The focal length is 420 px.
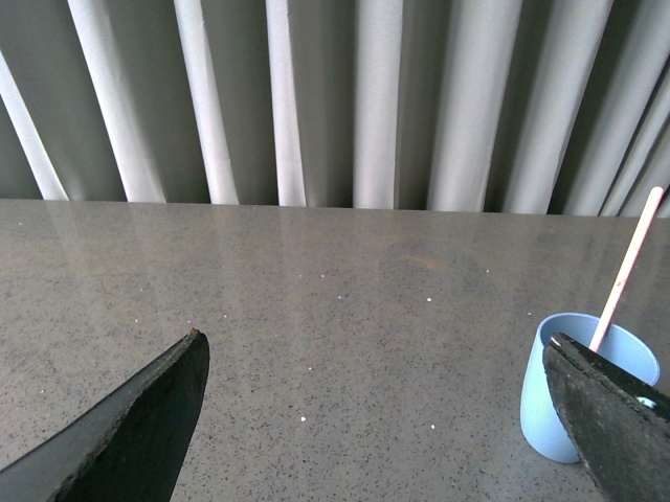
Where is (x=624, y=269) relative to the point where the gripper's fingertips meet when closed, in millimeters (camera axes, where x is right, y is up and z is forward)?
(190, 13, 182)

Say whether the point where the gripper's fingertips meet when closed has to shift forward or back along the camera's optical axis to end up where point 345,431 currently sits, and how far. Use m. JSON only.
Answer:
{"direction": "forward", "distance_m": 0.254}

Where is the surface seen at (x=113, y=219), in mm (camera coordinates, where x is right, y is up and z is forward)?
(-365, 62, 686)

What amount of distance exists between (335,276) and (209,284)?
16.1cm

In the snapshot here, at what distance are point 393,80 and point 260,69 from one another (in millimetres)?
201

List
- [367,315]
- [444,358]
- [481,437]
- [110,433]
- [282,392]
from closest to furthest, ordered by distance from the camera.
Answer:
[110,433]
[481,437]
[282,392]
[444,358]
[367,315]

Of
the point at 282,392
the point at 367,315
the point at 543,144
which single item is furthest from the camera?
the point at 543,144

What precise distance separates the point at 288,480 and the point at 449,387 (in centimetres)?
17.1

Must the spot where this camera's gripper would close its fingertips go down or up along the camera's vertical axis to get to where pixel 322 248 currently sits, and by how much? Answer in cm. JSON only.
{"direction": "up", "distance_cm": 3.4}

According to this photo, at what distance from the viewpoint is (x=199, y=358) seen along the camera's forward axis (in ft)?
0.309

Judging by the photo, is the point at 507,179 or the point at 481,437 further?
the point at 507,179

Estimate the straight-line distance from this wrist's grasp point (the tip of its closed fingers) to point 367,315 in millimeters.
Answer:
386

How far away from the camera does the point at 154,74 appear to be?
62.6 cm

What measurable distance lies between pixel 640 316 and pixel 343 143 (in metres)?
0.475

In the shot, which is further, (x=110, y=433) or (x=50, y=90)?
(x=50, y=90)

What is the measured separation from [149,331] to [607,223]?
70.8 cm

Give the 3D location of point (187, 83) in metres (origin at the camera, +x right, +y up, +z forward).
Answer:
(-0.234, 0.277, 0.662)

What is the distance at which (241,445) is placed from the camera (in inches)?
13.58

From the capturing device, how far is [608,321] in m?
0.294

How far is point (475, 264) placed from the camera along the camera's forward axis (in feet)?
1.889

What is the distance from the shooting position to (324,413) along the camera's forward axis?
1.216ft

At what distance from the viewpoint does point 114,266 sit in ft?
1.868

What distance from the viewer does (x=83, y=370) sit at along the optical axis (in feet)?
1.346

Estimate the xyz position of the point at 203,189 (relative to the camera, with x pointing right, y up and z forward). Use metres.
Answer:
(-0.239, 0.123, 0.762)

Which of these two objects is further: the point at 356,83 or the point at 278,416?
the point at 356,83

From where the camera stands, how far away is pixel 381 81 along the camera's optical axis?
0.600m

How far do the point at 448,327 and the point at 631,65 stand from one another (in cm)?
46.2
